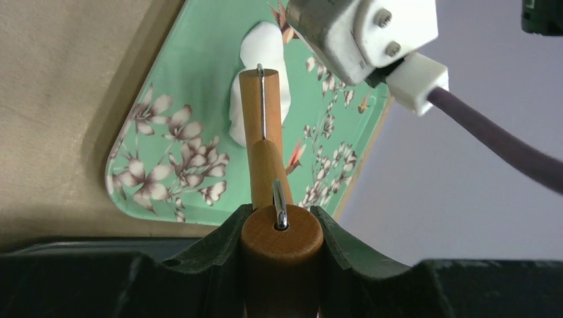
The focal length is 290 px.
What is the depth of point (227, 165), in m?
0.293
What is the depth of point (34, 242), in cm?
17.8
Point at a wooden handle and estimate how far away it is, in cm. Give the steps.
Location: (282, 252)
Endpoints: (244, 261), (320, 261)
Size in pixels = 320 - 244 = 76 px
True size ~ 2.5 cm
Distance = focal length * true size / size in pixels = 290 * 2.5 / 76 = 9.5 cm
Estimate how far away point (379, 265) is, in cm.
7.3
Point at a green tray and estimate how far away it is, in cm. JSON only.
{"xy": [160, 189], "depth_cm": 23.9}
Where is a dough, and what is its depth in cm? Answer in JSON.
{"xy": [263, 42], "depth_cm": 26.6}
